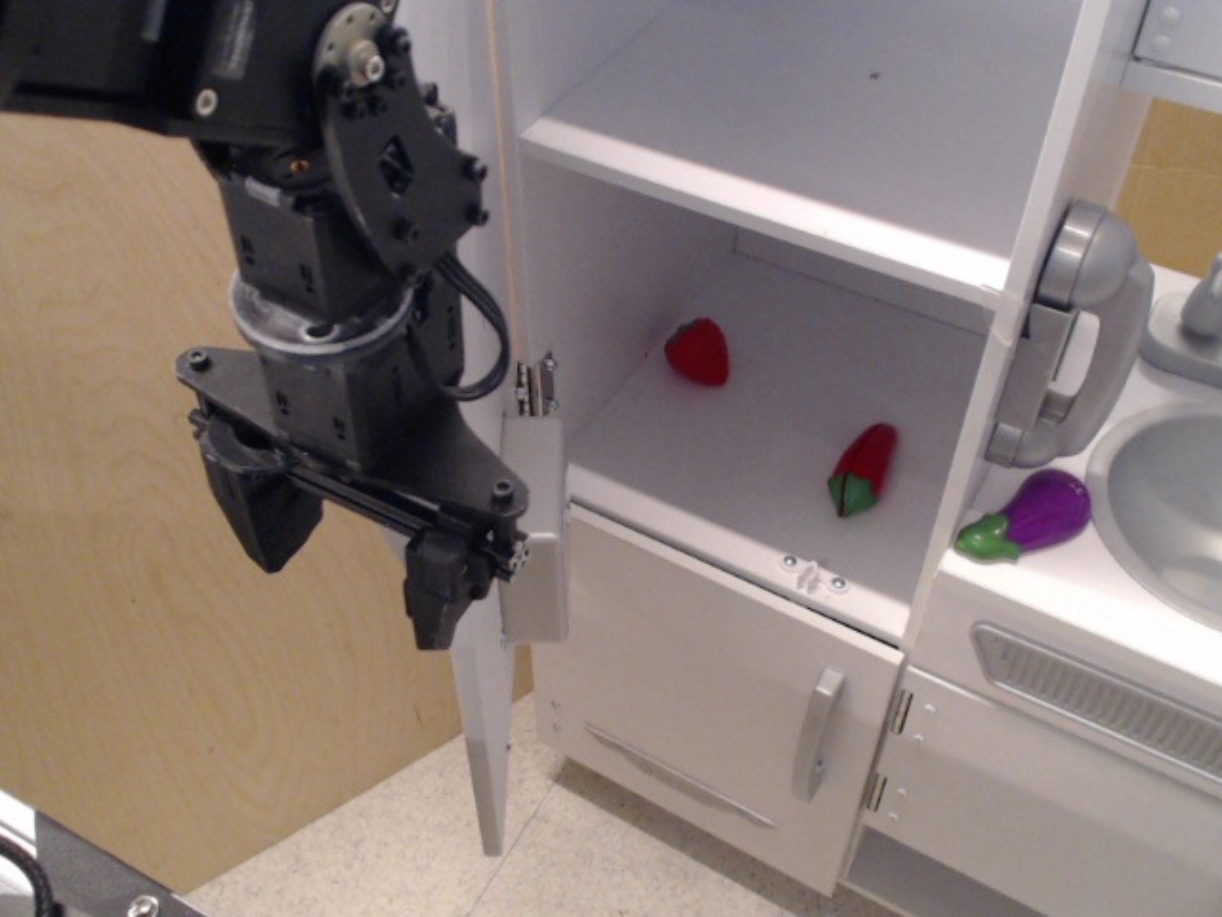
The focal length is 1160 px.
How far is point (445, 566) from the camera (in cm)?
28.6
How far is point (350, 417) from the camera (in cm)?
26.7
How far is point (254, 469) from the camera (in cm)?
30.8
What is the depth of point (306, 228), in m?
0.228
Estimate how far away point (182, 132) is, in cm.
17.8
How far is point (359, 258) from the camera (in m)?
0.241
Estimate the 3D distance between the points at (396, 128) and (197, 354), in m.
0.116
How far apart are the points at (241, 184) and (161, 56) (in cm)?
5.2
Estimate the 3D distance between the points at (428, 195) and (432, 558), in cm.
9.2
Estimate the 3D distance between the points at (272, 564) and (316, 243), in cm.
13.7
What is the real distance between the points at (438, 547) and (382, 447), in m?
0.028
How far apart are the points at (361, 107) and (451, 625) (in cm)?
14.9
